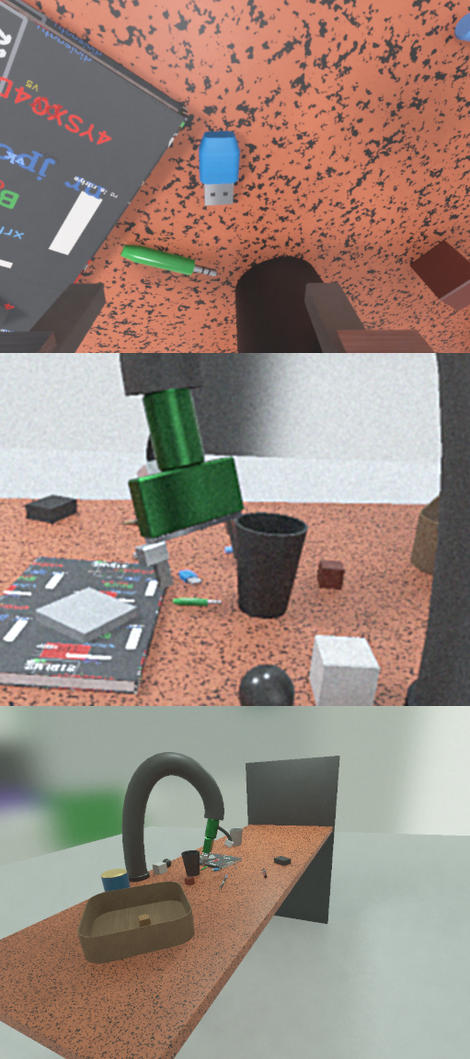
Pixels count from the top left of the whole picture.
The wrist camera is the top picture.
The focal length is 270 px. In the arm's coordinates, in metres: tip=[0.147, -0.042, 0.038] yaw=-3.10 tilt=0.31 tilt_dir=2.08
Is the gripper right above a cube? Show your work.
Cube: pixel (451, 276)
Spot straight below the gripper: (201, 238)
Gap right in the image ≈ 0.137 m
Gap up in the image ≈ -0.031 m
Image right, in the arm's axes = (cos(yaw), sin(yaw)) = (cos(-3.10), sin(-3.10)) = (-0.999, -0.042)
Image up, in the arm's axes = (-sin(yaw), cos(yaw)) = (0.042, -0.999)
Move = gap right * image right + gap up * image up = 0.137 * (-0.999, -0.042) + (-0.031) * (0.042, -0.999) = (-0.138, 0.025) m
Target = tip + move = (0.147, -0.042) + (-0.138, 0.025) = (0.009, -0.017) m
Length of the move = sqrt((-0.138)^2 + 0.025^2) = 0.140 m
Lined up (within 0.02 m)? 0.140 >= 0.02, so no
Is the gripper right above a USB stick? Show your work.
USB stick: pixel (219, 166)
Spot straight below the gripper: (201, 238)
Gap right in the image ≈ 0.008 m
Gap up in the image ≈ 0.045 m
Image right, in the arm's axes = (cos(yaw), sin(yaw)) = (cos(-3.10), sin(-3.10)) = (-0.999, -0.042)
Image up, in the arm's axes = (-sin(yaw), cos(yaw)) = (0.042, -0.999)
Move = gap right * image right + gap up * image up = 0.008 * (-0.999, -0.042) + 0.045 * (0.042, -0.999) = (-0.006, -0.045) m
Target = tip + move = (0.147, -0.042) + (-0.006, -0.045) = (0.141, -0.087) m
Length of the move = sqrt((-0.006)^2 + (-0.045)^2) = 0.045 m
Lined up (within 0.02 m)? 0.045 >= 0.02, so no
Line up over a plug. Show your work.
Plug: pixel (164, 260)
Spot straight below the gripper: (201, 238)
Gap right in the image ≈ -0.018 m
Gap up in the image ≈ -0.005 m
Image right, in the arm's axes = (cos(yaw), sin(yaw)) = (cos(-3.10), sin(-3.10)) = (-0.999, -0.042)
Image up, in the arm's axes = (-sin(yaw), cos(yaw)) = (0.042, -0.999)
Move = gap right * image right + gap up * image up = -0.018 * (-0.999, -0.042) + (-0.005) * (0.042, -0.999) = (0.018, 0.006) m
Target = tip + move = (0.147, -0.042) + (0.018, 0.006) = (0.165, -0.036) m
Length of the move = sqrt(0.018^2 + 0.006^2) = 0.019 m
Already lined up (within 0.02 m)? 0.019 < 0.02, so yes
